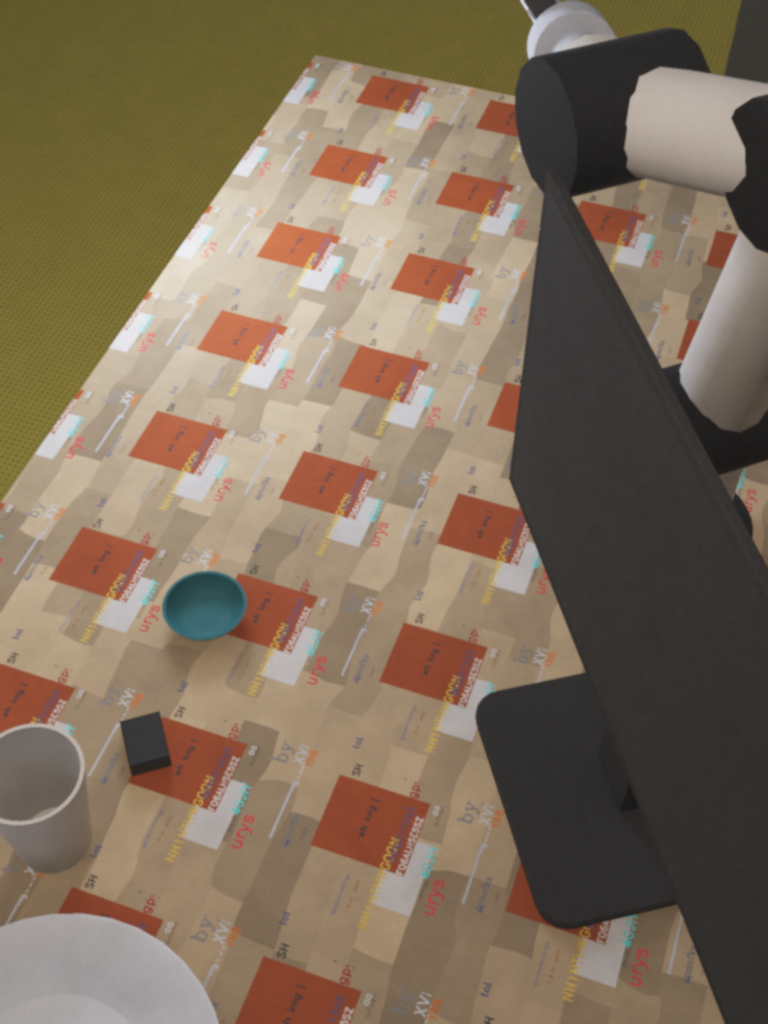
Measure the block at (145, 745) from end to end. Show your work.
Real span ≈ 5.0 cm
Endpoints: (138, 716), (152, 770)
Span in the image = sqrt((152 - 138)^2 + (770 - 716)^2) = 56 px
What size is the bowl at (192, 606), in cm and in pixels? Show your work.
Real span ≈ 7.7 cm
Endpoints: (162, 606), (246, 606)
Span in the image = 246 - 162 = 84 px
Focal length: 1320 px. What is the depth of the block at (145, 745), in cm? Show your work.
Depth = focal length * real span / span in the image = 1320 * 5.0 / 56 = 117.9 cm
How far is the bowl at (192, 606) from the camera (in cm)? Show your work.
Depth = focal length * real span / span in the image = 1320 * 7.7 / 84 = 121.0 cm
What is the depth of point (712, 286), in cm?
152.7
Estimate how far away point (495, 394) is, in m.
1.415
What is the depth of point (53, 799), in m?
1.095
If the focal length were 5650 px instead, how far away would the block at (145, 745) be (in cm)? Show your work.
Depth = focal length * real span / span in the image = 5650 * 5.0 / 56 = 504.5 cm
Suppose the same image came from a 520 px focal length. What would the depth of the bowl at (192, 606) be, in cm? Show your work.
Depth = focal length * real span / span in the image = 520 * 7.7 / 84 = 47.7 cm
